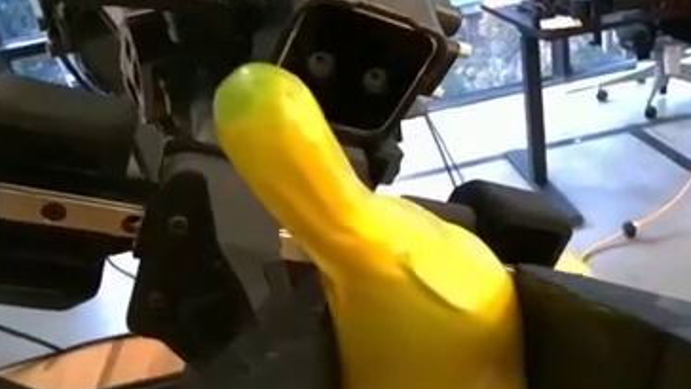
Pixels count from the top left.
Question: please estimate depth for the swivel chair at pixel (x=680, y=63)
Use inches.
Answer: 125.2 in

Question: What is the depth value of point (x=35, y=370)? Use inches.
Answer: 28.9 in

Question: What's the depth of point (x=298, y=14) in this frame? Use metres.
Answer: 0.182 m

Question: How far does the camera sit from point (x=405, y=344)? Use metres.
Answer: 0.094 m

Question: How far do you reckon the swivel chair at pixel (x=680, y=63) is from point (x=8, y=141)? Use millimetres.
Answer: 3611 mm

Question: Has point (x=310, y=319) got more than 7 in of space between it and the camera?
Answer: nope

